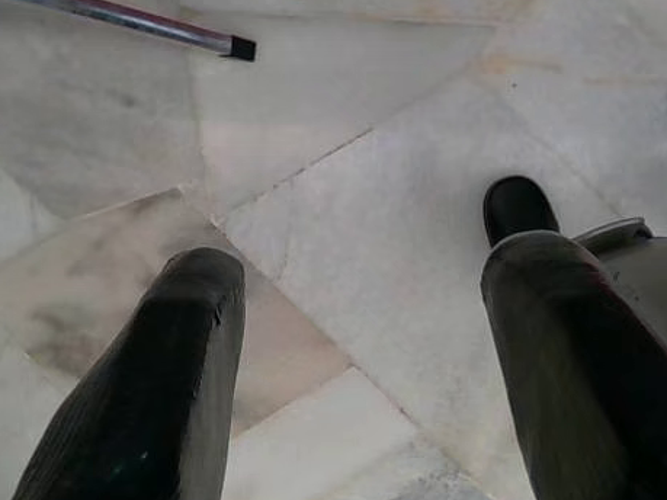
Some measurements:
Prompt: What's the z-distance of the surface at x=381, y=462 from the camera? Give it in inches.
Response: Around 27.8 inches.

Prompt: Estimate the camera's range to the marble floor at pixel x=407, y=63. Give it in inches.
Response: The camera is 24.8 inches from the marble floor at pixel x=407, y=63.

Prompt: How much farther from the viewer is the surface at x=263, y=484 than the surface at x=186, y=265? Give it in inches.
Response: 25.5 inches, approximately.

Prompt: Distance to the surface at x=285, y=400 exceeds distance to the surface at x=660, y=7 by how much? Give it in inches.
Response: Roughly 4.6 inches farther from the camera.

